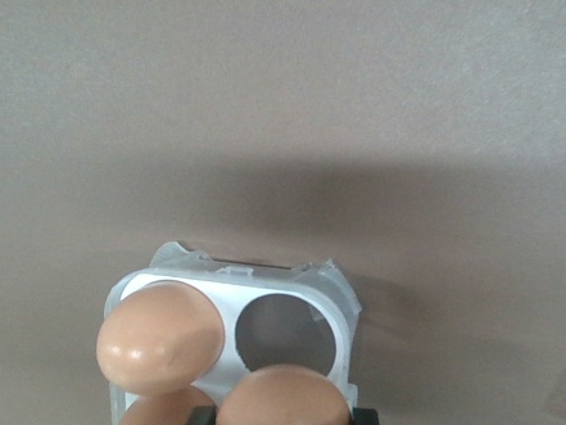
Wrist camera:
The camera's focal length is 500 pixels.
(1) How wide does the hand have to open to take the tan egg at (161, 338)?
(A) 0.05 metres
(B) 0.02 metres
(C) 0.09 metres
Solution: A
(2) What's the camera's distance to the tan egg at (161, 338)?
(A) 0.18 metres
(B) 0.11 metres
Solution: A
